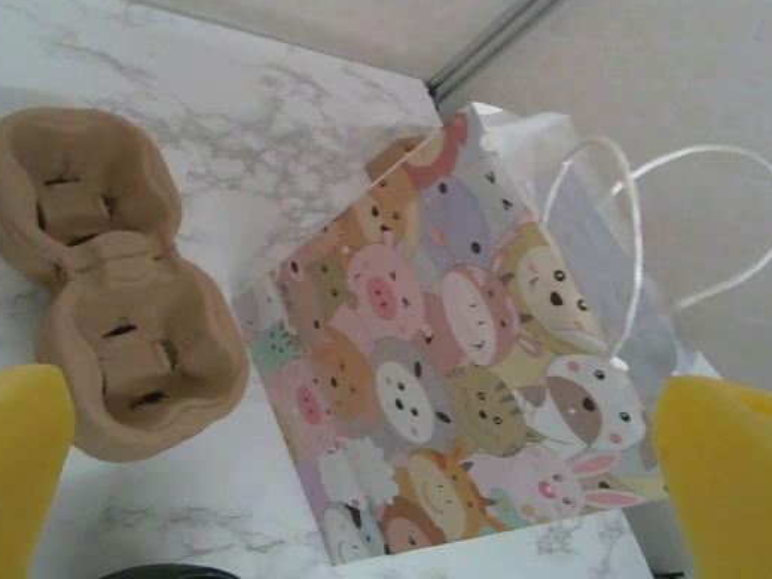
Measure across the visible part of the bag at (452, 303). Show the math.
Real size ≈ 20.9 cm
Edges: (408, 156), (520, 528)
Apparent size = √((520 − 408)² + (528 − 156)²) = 388 px
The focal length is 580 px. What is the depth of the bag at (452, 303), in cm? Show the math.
Distance from the camera = focal length × real size / apparent size = 580 × 20.9 / 388 = 31.2 cm
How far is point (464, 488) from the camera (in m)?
0.328
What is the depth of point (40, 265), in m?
0.323
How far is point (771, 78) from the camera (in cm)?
63.2
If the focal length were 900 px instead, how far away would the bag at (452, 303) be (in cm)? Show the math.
Distance from the camera = focal length × real size / apparent size = 900 × 20.9 / 388 = 48.5 cm
